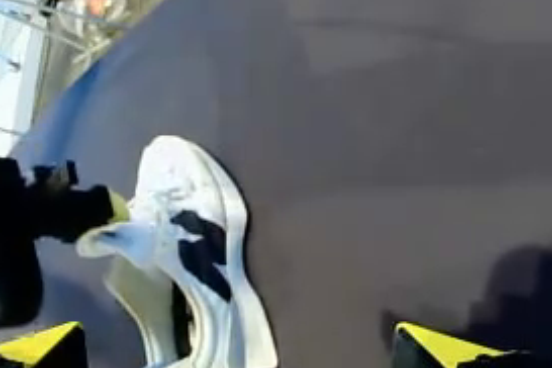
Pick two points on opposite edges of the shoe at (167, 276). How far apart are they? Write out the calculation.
Real size: about 13.5 cm
Endpoints: (119, 299), (243, 241)
Apparent size = sqrt((243 - 119)^2 + (299 - 241)^2) = 137 px
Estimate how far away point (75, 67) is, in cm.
264.2
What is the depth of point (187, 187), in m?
0.426
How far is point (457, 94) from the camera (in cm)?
32.2
